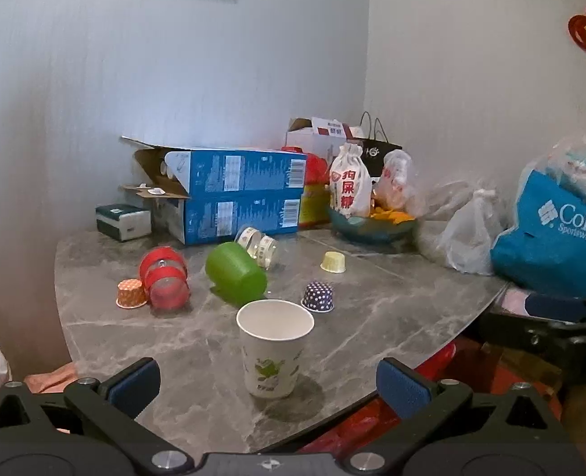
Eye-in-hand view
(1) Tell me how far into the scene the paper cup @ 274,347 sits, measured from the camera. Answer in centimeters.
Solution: Around 26.6 centimeters.
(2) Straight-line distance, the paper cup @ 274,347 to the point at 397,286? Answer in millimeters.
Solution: Around 383 millimeters.
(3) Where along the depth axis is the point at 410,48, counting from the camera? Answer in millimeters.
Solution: Around 1069 millimeters.
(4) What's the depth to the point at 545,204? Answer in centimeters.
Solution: Around 62.0 centimeters.
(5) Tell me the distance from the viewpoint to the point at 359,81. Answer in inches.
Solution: Around 48.9 inches.
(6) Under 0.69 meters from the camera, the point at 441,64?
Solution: No.
